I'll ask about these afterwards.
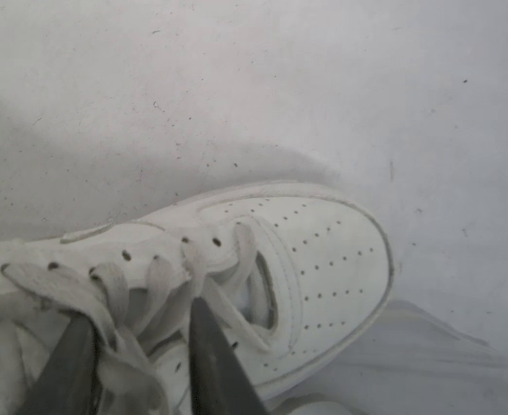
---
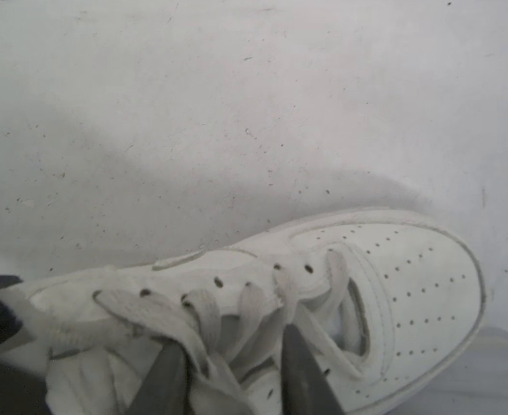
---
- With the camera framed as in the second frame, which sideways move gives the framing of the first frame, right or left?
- Right
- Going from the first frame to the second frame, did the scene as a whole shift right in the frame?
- Yes
